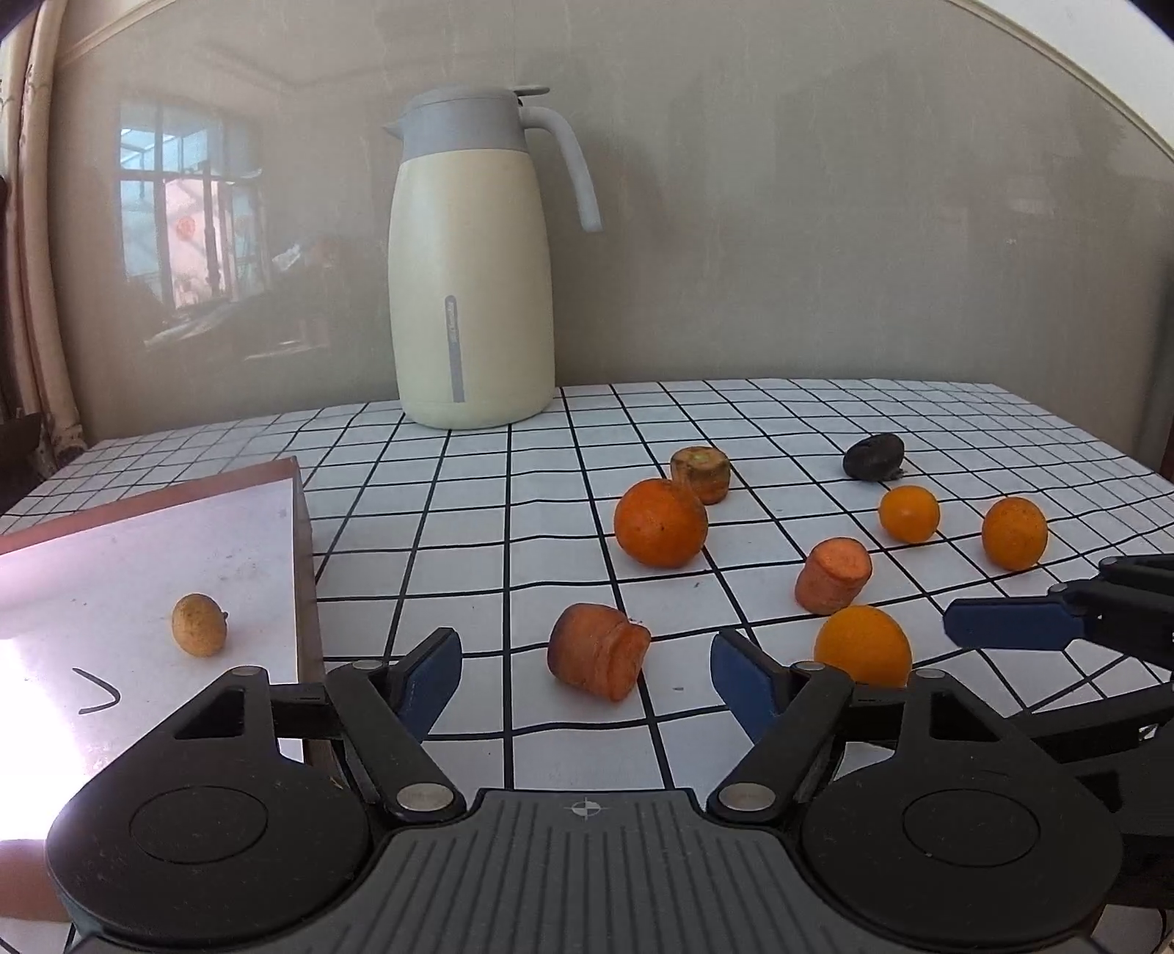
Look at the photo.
what depth is the dark fruit at
[centimetres] No need to be exact. Leave out the unit. Answer: 31
Pick the nearer of the cream thermos jug and the shallow brown box. Answer: shallow brown box
Edge to edge, how wide is the carrot chunk, in centimetres? No need to be exact. Leave out the unit. Answer: 3
Give me the direct distance from the dark fruit at column 872, row 457 to the carrot chunk at column 599, row 650. [centimetres] No need to be exact. Leave out the unit. Answer: 24
